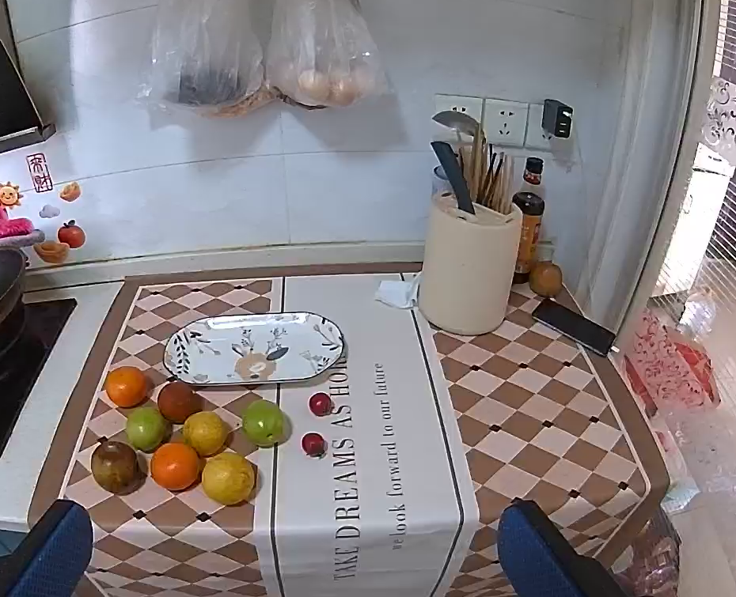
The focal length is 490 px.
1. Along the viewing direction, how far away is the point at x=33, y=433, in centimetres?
About 59 centimetres
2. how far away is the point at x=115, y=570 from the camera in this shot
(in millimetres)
About 529 millimetres
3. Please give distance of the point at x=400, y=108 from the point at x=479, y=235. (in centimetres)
About 28 centimetres
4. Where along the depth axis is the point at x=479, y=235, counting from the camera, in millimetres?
About 710 millimetres
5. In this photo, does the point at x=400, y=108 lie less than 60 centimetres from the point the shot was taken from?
No
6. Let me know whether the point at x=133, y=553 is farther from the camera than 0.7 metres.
No
